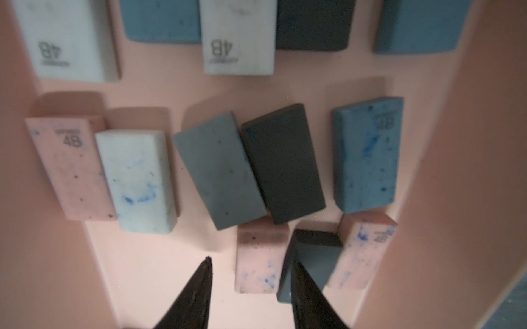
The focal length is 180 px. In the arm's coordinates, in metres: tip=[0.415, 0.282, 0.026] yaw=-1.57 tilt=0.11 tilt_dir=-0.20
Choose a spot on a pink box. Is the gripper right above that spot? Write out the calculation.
Pink box: pixel (366, 229)
Going straight down, the gripper lands at: (255, 268)
Offset right in the picture: about 0.056 m
Offset up in the picture: about 0.021 m
Picture right, in the arm's axes = (cos(yaw), sin(yaw)) = (cos(-1.57), sin(-1.57)) = (0.001, -1.000)
Picture up, in the arm's axes = (-sin(yaw), cos(yaw)) = (1.000, 0.001)
Move = offset right * picture right + offset up * picture up = 0.056 * (0.001, -1.000) + 0.021 * (1.000, 0.001) = (0.021, -0.056) m
Target = tip + move = (0.415, 0.282) + (0.021, -0.056) = (0.436, 0.226) m
Distance to move = sqrt(0.021^2 + (-0.056)^2) = 0.060 m
Lined up (within 0.02 m)? 0.060 >= 0.02, so no
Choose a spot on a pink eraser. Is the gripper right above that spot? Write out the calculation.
Pink eraser: pixel (63, 136)
Going straight down, the gripper lands at: (255, 268)
Offset right in the picture: about -0.075 m
Offset up in the picture: about 0.066 m
Picture right, in the arm's axes = (cos(yaw), sin(yaw)) = (cos(-1.57), sin(-1.57)) = (0.001, -1.000)
Picture up, in the arm's axes = (-sin(yaw), cos(yaw)) = (1.000, 0.001)
Move = offset right * picture right + offset up * picture up = -0.075 * (0.001, -1.000) + 0.066 * (1.000, 0.001) = (0.066, 0.075) m
Target = tip + move = (0.415, 0.282) + (0.066, 0.075) = (0.481, 0.357) m
Distance to move = sqrt(0.066^2 + 0.075^2) = 0.100 m
Lined up (within 0.02 m)? 0.100 >= 0.02, so no
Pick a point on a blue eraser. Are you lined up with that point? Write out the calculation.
Blue eraser: pixel (366, 122)
Going straight down, the gripper lands at: (255, 268)
Offset right in the picture: about 0.043 m
Offset up in the picture: about 0.070 m
Picture right, in the arm's axes = (cos(yaw), sin(yaw)) = (cos(-1.57), sin(-1.57)) = (0.001, -1.000)
Picture up, in the arm's axes = (-sin(yaw), cos(yaw)) = (1.000, 0.001)
Move = offset right * picture right + offset up * picture up = 0.043 * (0.001, -1.000) + 0.070 * (1.000, 0.001) = (0.070, -0.043) m
Target = tip + move = (0.415, 0.282) + (0.070, -0.043) = (0.485, 0.239) m
Distance to move = sqrt(0.070^2 + (-0.043)^2) = 0.082 m
Lined up (within 0.02 m)? 0.082 >= 0.02, so no
